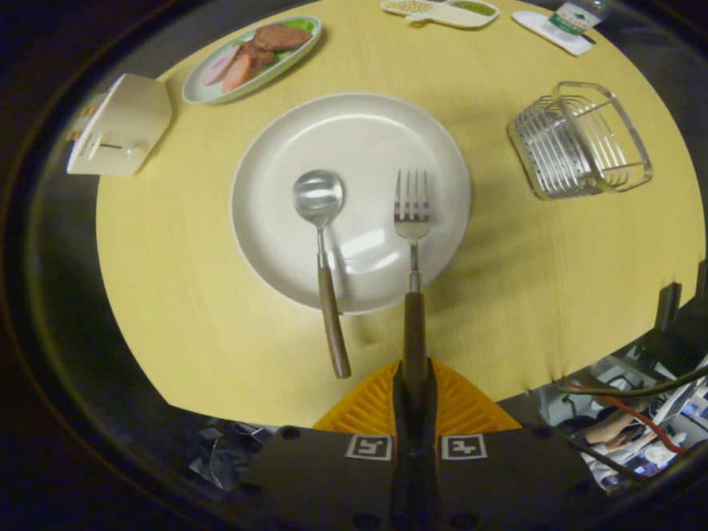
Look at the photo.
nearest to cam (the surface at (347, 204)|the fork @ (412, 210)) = fork @ (412, 210)
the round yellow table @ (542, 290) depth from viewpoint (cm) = 21.2
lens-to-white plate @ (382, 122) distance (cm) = 20.4
